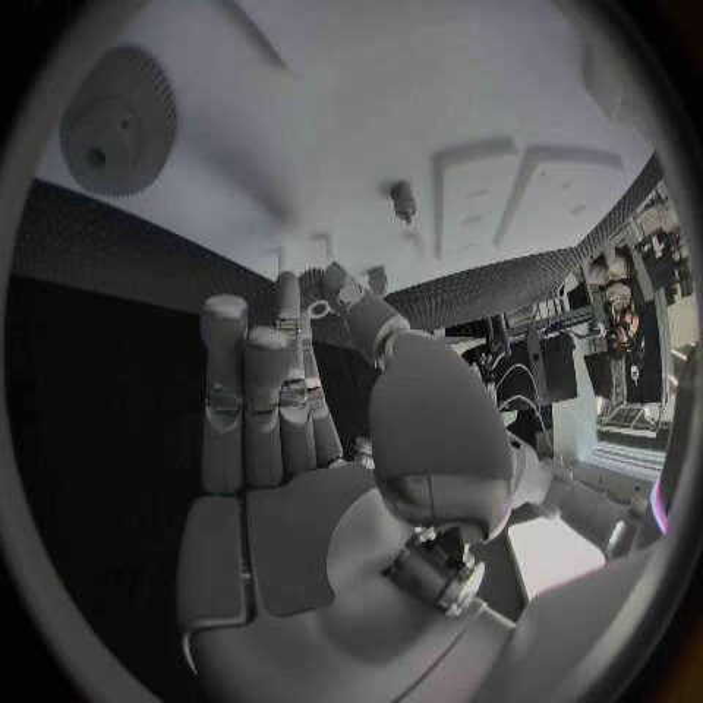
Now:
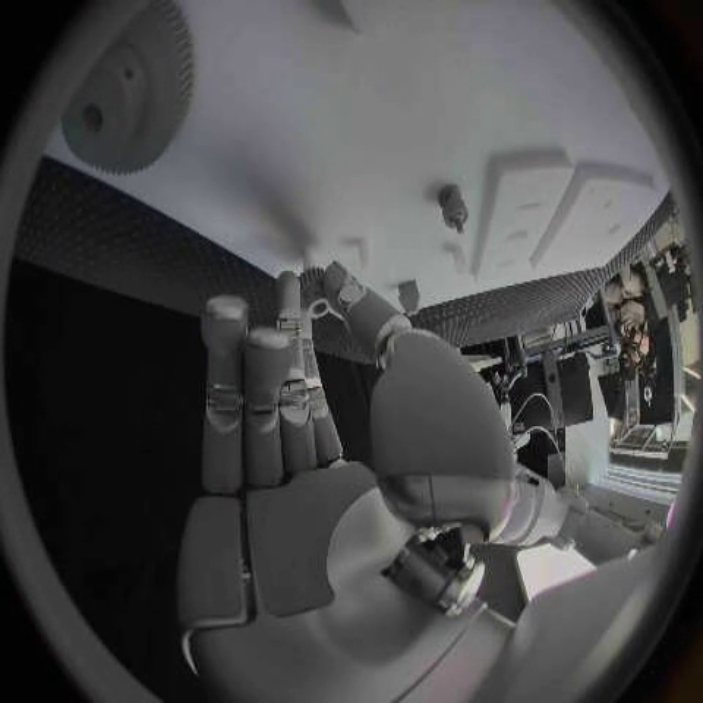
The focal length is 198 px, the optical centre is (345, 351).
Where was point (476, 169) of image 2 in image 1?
[421, 167]
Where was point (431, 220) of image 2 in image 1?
[385, 213]
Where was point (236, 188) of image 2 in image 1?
[219, 201]
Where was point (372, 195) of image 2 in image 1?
[332, 198]
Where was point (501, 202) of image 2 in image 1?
[450, 193]
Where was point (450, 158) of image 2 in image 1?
[395, 161]
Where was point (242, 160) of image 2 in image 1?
[222, 179]
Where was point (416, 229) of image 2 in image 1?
[375, 222]
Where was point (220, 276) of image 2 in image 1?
[207, 273]
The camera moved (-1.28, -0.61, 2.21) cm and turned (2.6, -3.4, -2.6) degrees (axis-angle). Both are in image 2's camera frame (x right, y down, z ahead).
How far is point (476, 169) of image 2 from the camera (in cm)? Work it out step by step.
Same point in image 1: (421, 167)
Lens distortion: too large to triangulate
Depth ≈ 7.1 cm
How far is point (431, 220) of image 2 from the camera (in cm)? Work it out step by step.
Same point in image 1: (385, 213)
Lens distortion: too large to triangulate
Depth ≈ 11.0 cm
